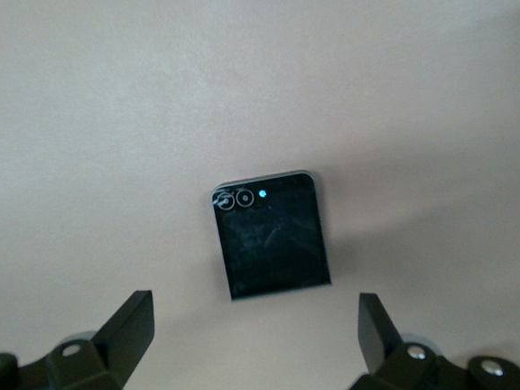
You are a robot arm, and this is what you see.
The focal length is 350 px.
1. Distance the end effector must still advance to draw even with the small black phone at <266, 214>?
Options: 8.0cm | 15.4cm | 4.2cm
8.0cm
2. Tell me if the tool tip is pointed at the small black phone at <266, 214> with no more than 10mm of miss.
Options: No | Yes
No
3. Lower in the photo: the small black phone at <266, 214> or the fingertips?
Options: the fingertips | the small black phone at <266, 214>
the fingertips
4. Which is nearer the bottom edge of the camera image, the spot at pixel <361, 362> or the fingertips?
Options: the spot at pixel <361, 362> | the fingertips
the spot at pixel <361, 362>
